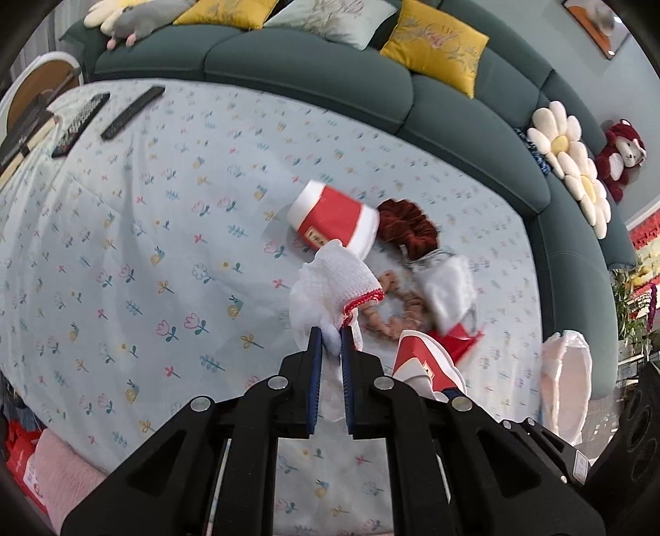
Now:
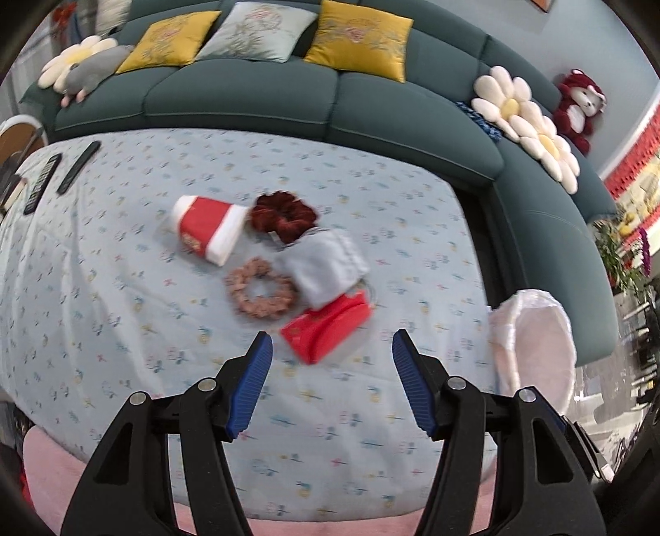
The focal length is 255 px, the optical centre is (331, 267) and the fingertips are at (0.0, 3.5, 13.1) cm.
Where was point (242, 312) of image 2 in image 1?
[371, 330]
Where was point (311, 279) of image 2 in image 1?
[443, 305]
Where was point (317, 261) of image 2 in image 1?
[449, 287]
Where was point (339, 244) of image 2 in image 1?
[463, 272]
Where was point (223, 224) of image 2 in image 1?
[358, 227]
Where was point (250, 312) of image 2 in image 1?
[387, 333]
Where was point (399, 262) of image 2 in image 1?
[492, 292]
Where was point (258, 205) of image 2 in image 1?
[383, 210]
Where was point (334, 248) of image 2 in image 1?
[460, 275]
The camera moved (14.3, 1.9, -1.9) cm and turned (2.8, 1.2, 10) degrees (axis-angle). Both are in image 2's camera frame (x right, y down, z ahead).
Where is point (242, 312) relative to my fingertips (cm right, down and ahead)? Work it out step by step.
Match in image 1: (371, 330)
Lens distortion: small
Corrected for the turn = (371, 330) rotated by (-2.8, -1.2, -10) degrees = (378, 336)
Shift in x = 378 − 242 = 136 px
Pixels from centre = 378 − 331 = 47 px
Depth = (focal length × move right − pixels from centre × move ahead) ÷ shift = (255 × 14.3 − 47 × (-1.9)) ÷ 136 = (3646.5 − (-89.3)) ÷ 136 = 3735.8 ÷ 136 = 27.5 cm
Right of the camera ≈ -10.2 cm
Down from the camera ≈ 5.1 cm
Offset = (right, down, depth) − fingertips = (-10.2, 5.1, 27.5) − (0.0, 3.5, 13.1) = (-10.2, 1.6, 14.4) cm
Would the fingertips close on that exact spot? no
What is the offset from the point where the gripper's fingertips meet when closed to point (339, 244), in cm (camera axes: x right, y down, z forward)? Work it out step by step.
Match in image 1: (463, 272)
Lens distortion: too large to triangulate
Estimated depth ≈ 29.9 cm
Right of the camera = (x − centre x) × depth ÷ focal length = (339 − 331) × 29.9 ÷ 255 = 0.9 cm
Down from the camera = (y − centre y) × depth ÷ focal length = (244 − 267) × 29.9 ÷ 255 = -2.7 cm
Offset = (right, down, depth) − fingertips = (0.9, -2.7, 29.9) − (0.0, 3.5, 13.1) = (0.9, -6.2, 16.8) cm
Would the fingertips close on that exact spot? no
